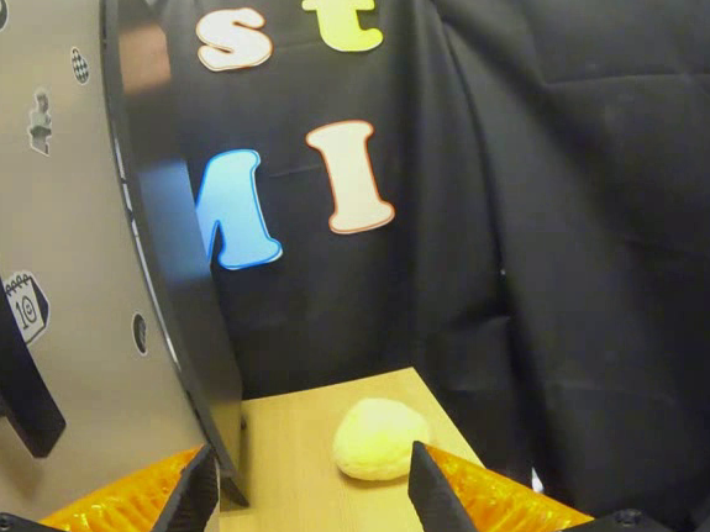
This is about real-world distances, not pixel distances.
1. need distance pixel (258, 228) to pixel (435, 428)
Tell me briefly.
The distance is about 23.7 inches.
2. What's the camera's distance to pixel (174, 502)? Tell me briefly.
The camera is 3.4 inches from pixel (174, 502).
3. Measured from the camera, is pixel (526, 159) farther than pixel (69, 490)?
Yes
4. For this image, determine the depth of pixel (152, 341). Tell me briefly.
I'd estimate 14.2 inches.
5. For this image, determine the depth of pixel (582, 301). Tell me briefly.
Roughly 29.2 inches from the viewpoint.
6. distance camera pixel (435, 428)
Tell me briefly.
26.7 inches or so.
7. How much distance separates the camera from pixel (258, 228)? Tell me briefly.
I'd say 33.7 inches.
